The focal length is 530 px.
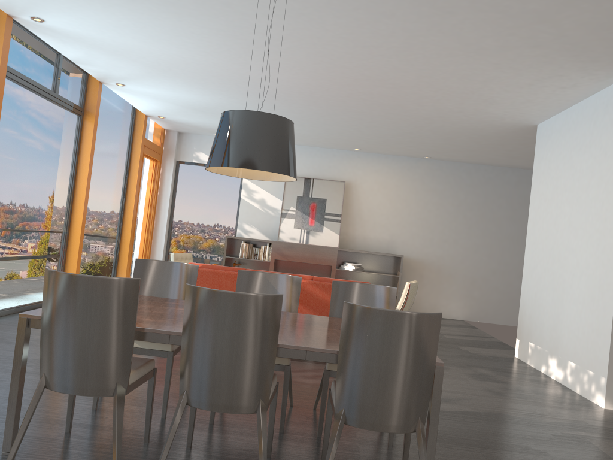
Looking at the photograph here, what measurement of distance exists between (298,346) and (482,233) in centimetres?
878

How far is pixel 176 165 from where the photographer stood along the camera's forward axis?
10898 mm

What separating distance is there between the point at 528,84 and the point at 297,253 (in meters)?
5.48

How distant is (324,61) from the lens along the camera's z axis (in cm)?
565

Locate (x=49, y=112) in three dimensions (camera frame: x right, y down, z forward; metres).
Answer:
(-3.21, -1.41, 6.63)

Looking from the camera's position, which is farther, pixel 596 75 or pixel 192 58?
pixel 192 58

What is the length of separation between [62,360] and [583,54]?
474 centimetres

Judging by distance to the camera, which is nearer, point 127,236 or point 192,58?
point 192,58

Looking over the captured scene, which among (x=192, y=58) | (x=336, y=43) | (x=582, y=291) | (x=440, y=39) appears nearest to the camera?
(x=440, y=39)

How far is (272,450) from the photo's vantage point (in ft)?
10.1

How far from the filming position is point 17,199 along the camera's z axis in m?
6.14

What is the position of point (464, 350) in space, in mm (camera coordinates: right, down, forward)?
(2136, 1688, 7190)

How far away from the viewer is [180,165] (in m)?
10.9

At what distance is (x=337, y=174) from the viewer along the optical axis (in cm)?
1076

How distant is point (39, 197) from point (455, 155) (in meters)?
7.10

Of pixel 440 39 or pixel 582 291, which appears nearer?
pixel 440 39

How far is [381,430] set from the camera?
2486 millimetres

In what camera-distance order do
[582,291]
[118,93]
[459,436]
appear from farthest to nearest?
[118,93], [582,291], [459,436]

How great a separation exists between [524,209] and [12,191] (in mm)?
8975

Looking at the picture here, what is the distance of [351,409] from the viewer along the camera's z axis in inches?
98.9

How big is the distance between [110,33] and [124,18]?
520 mm

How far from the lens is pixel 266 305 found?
8.15 ft

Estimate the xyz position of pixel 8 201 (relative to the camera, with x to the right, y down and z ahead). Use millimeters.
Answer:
(-3355, -268, 5968)
